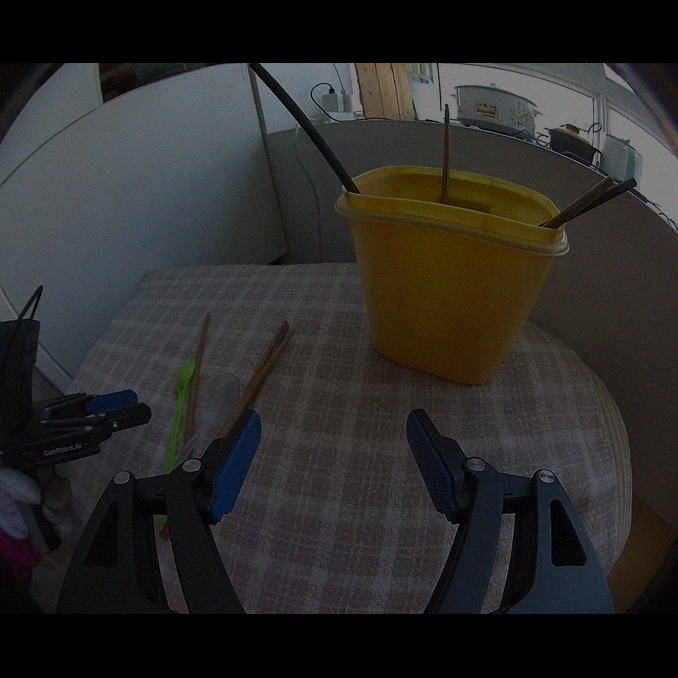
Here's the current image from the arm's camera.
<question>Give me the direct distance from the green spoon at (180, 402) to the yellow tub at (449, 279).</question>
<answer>24.5cm</answer>
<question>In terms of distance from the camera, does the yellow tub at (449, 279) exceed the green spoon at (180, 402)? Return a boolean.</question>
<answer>False</answer>
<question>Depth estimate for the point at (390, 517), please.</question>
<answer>13.9cm</answer>
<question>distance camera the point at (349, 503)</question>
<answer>15.0cm</answer>
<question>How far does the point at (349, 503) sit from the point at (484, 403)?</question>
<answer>12.9cm</answer>
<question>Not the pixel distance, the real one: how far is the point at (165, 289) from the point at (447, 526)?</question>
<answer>46.7cm</answer>
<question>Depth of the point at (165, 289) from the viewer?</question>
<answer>35.7cm</answer>
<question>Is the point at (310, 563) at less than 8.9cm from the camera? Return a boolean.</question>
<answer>False</answer>
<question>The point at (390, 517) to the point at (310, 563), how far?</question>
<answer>6.1cm</answer>
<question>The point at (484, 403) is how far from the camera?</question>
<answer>18.1cm</answer>
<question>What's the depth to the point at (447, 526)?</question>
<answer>12.7cm</answer>
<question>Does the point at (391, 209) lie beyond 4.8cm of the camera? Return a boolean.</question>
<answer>True</answer>
